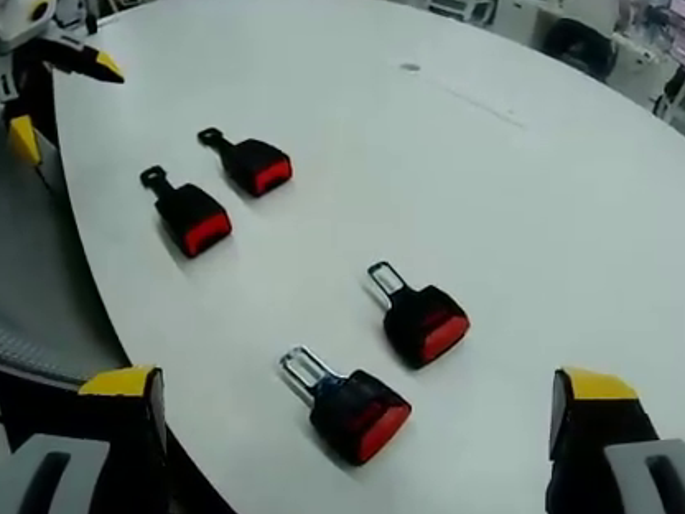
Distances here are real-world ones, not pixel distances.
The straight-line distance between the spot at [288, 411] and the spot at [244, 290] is 11 centimeters.
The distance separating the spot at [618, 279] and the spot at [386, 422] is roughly 33 centimeters.
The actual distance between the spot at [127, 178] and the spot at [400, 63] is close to 61 centimeters.
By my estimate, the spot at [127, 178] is 37 centimeters from the camera.
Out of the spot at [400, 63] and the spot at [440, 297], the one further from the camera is the spot at [400, 63].
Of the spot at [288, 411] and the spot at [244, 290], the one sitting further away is the spot at [244, 290].
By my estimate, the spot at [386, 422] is 20 centimeters from the camera.
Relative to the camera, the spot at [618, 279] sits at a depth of 32 centimeters.
